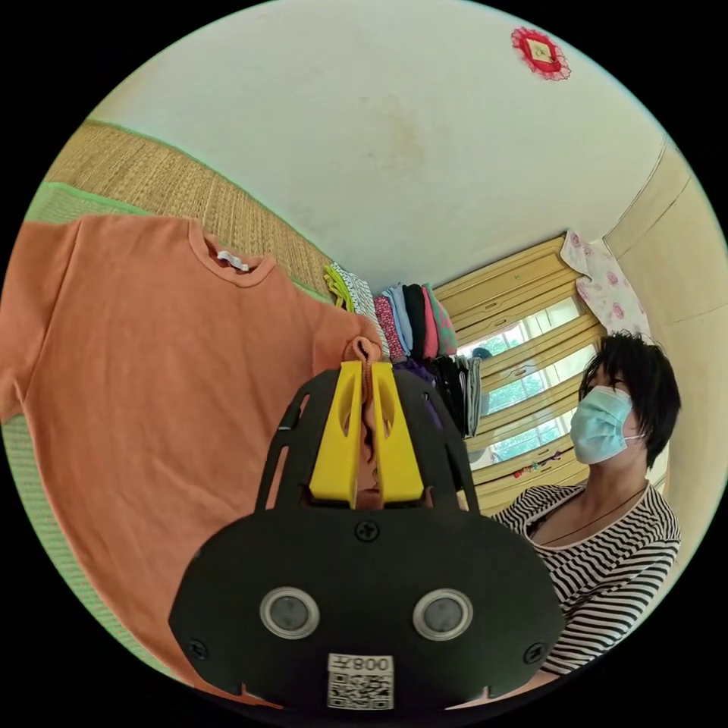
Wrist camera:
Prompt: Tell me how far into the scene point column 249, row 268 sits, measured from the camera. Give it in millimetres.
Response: around 404 mm

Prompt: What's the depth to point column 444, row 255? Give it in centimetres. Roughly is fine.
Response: around 123 cm

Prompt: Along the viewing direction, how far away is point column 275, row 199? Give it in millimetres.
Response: around 530 mm

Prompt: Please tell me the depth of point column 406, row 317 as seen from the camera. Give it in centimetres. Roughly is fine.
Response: around 117 cm

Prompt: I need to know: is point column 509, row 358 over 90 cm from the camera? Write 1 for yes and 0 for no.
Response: 1

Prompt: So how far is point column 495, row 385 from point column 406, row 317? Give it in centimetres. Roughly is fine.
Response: around 93 cm

